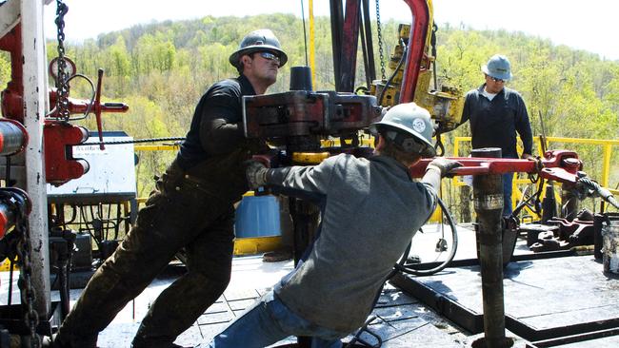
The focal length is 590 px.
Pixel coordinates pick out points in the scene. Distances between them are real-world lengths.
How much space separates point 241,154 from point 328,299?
105 cm

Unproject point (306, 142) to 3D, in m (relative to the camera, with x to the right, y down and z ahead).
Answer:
(-0.02, -0.16, 2.97)

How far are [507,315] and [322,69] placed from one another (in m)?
44.5

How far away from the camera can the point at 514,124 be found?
6352 millimetres

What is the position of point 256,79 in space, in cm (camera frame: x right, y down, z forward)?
(-31, -56, 346)

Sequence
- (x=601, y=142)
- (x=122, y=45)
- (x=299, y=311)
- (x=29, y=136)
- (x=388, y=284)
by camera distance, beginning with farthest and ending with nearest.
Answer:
(x=122, y=45) > (x=601, y=142) > (x=388, y=284) > (x=29, y=136) > (x=299, y=311)

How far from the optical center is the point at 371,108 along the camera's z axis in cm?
310

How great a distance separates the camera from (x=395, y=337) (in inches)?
143

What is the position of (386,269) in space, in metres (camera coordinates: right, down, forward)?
(0.34, 0.43, 2.63)

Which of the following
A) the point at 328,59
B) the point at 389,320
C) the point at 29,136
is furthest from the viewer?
the point at 328,59

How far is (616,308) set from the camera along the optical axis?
12.7 feet

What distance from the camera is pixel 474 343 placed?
142 inches

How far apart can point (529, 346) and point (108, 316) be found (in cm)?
239

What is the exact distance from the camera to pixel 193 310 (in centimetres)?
341

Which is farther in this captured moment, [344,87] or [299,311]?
[344,87]

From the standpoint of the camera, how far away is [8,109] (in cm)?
323

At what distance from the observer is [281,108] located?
2887 millimetres

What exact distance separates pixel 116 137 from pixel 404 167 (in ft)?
14.3

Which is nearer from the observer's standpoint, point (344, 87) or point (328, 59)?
point (344, 87)

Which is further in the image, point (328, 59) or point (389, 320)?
point (328, 59)

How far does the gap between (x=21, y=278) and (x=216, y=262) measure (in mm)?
1053

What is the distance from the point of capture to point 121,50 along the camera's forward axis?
52719 millimetres

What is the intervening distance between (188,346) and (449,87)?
3572 millimetres
